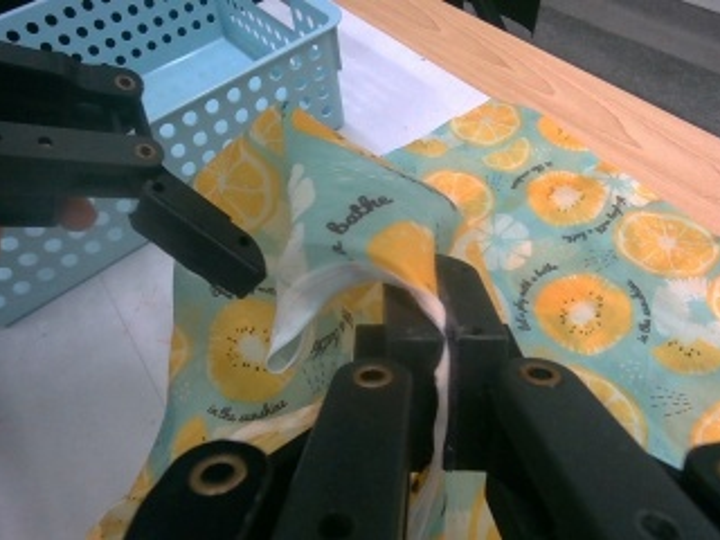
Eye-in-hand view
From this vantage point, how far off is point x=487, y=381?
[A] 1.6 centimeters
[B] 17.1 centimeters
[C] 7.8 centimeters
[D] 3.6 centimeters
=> C
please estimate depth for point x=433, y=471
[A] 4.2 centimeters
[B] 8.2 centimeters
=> B
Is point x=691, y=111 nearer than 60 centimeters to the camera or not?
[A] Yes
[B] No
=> B
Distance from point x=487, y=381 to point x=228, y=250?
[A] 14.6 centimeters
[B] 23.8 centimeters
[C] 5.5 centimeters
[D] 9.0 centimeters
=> D
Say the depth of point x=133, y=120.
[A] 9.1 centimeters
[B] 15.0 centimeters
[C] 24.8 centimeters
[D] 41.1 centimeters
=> B
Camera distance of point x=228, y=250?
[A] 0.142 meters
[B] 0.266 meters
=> A
